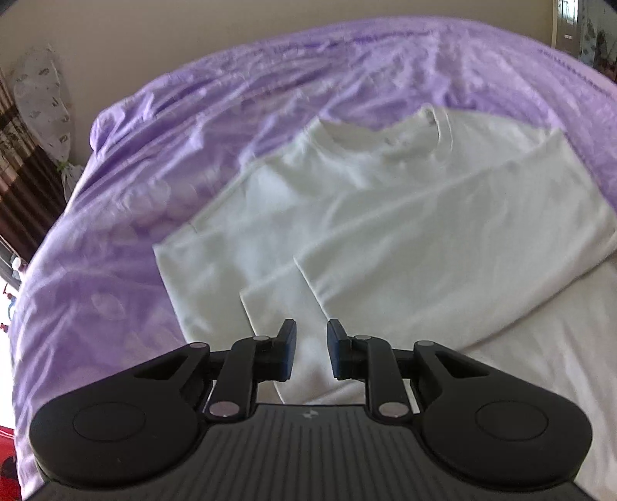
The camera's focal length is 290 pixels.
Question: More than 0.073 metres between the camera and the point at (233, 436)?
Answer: No

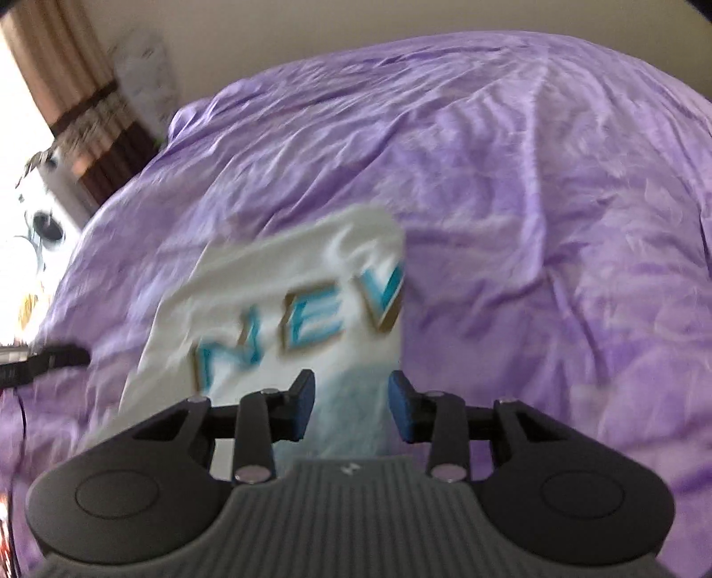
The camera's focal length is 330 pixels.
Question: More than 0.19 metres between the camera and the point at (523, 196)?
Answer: Yes

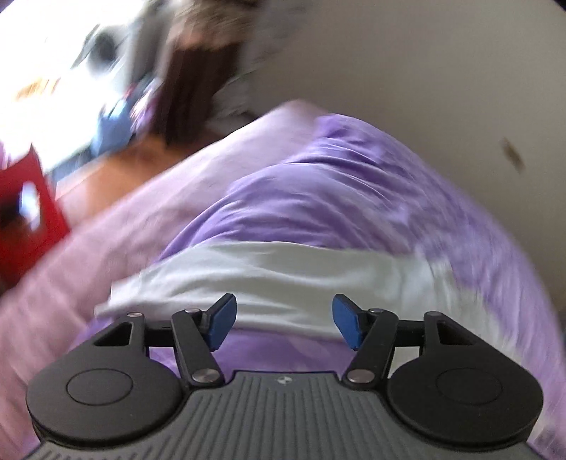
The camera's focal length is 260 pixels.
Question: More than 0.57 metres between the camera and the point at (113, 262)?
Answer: No

